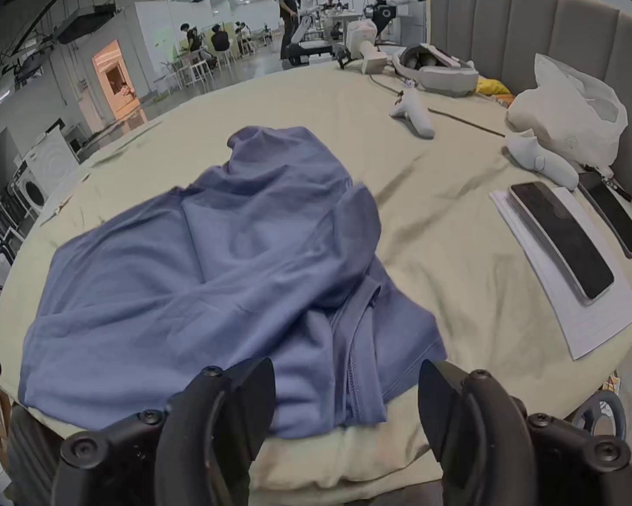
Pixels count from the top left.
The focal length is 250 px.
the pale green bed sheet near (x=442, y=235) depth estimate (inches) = 9
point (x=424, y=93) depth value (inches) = 18
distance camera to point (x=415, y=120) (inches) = 13
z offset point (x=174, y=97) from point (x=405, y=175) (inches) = 144
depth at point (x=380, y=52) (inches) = 23
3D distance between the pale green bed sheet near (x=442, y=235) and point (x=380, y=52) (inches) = 28
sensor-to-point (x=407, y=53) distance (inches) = 20
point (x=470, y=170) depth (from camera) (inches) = 11
